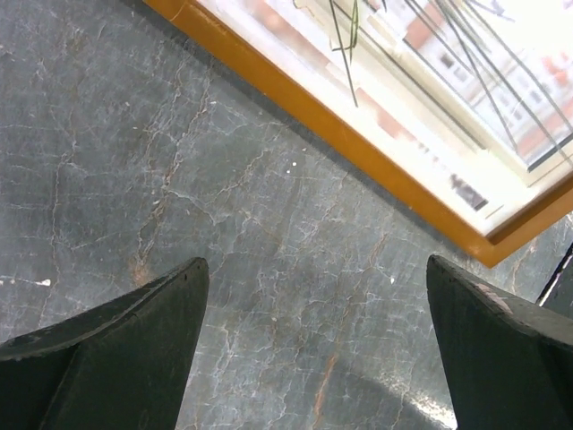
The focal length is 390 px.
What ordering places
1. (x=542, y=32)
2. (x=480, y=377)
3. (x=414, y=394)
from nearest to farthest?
(x=480, y=377)
(x=542, y=32)
(x=414, y=394)

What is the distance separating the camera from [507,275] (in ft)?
1.194

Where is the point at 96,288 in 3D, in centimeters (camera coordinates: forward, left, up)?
(27.1, 12.7, -4.9)

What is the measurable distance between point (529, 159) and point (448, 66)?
106 millimetres

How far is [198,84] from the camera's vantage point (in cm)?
27.3

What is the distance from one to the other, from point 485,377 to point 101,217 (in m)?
0.248

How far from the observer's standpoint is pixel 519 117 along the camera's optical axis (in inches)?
11.27

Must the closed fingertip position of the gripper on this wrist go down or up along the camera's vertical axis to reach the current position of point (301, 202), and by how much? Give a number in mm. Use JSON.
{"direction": "up", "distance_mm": 28}

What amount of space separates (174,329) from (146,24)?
0.727 feet

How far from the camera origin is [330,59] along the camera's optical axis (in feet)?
0.926

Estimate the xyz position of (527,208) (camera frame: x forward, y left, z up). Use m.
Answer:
(0.322, -0.213, 0.006)

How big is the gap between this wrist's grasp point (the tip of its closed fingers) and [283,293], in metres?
0.163

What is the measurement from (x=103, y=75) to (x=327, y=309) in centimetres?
23.2

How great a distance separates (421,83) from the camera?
0.956ft

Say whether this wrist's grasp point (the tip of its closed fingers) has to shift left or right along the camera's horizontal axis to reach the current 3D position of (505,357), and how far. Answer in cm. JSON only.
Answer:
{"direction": "right", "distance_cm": 3.7}

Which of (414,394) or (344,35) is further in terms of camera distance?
(414,394)

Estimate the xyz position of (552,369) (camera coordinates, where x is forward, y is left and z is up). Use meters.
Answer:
(0.065, -0.047, -0.028)

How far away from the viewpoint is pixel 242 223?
0.955 feet

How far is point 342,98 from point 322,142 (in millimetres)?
37

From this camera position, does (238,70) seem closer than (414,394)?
Yes

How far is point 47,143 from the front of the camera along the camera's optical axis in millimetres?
254

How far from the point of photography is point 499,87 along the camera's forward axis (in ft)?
0.912

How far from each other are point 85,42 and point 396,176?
0.236 meters

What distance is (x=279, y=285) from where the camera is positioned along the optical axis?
30.4 cm

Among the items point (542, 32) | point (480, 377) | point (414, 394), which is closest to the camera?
point (480, 377)

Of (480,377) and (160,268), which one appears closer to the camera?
(480,377)

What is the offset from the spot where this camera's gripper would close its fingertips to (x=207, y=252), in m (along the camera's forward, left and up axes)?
(0.138, 0.068, -0.008)
